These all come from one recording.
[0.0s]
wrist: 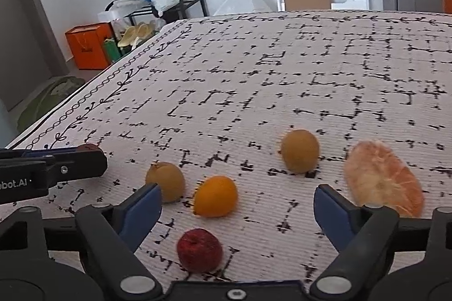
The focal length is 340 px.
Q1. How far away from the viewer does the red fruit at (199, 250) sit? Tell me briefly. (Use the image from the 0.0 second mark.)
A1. Maybe 15.8 centimeters.

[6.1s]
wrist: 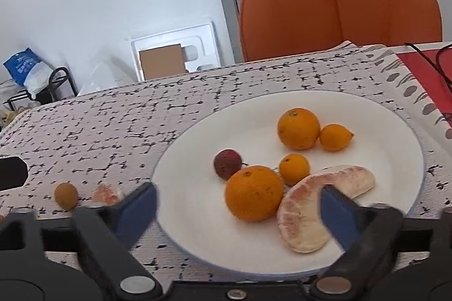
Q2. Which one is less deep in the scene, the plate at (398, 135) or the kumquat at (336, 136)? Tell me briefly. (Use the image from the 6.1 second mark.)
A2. Looks like the plate.

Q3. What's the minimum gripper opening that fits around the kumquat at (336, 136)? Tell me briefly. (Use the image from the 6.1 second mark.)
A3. Roughly 3.0 centimeters.

